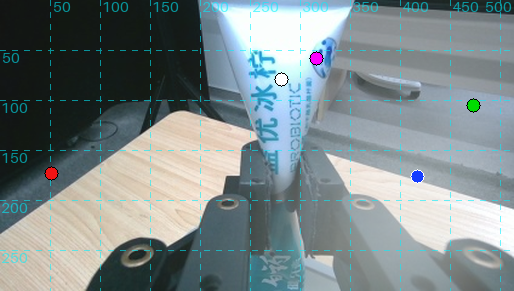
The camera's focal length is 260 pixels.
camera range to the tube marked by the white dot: 0.075m
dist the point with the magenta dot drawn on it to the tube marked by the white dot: 0.011m
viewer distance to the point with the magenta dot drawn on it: 0.074m
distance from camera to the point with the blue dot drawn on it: 1.134m
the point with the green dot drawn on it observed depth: 1.554m
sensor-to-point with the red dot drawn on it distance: 1.239m
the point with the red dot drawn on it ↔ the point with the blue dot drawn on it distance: 1.672m
